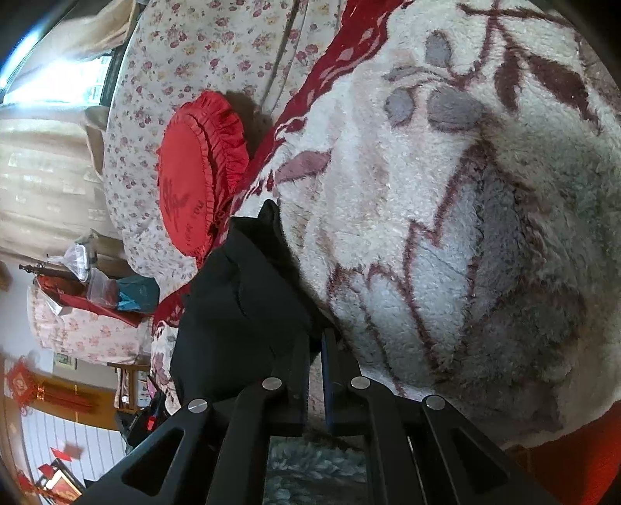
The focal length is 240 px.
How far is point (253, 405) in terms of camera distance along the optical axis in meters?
0.066

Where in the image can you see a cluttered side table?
(89,295)

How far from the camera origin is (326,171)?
13.9 cm

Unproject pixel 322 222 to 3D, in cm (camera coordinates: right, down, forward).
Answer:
(0.6, -3.0, 13.5)

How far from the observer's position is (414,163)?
8.6 cm

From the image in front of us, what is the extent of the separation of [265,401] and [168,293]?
0.903 meters

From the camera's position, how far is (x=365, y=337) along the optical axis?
109 mm

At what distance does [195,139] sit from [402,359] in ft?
1.585

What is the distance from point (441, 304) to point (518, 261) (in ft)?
0.113

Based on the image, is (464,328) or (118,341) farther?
(118,341)

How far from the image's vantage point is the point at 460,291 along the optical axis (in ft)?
0.247

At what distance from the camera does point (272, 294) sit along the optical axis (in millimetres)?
141

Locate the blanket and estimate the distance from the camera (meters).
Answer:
(446,194), 0.076 meters

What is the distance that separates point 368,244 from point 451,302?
4.6cm

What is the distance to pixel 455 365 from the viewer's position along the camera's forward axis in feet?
0.252

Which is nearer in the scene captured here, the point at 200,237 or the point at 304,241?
the point at 304,241

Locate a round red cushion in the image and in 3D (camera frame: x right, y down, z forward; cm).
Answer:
[198,171], at (-21.7, -19.8, 38.8)

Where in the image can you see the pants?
[241, 307]

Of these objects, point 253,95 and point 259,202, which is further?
point 253,95

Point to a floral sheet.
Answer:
(171, 58)

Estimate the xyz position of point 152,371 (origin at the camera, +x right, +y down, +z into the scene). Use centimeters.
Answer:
(-58.0, 34.8, 67.3)

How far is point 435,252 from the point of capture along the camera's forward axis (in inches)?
3.23
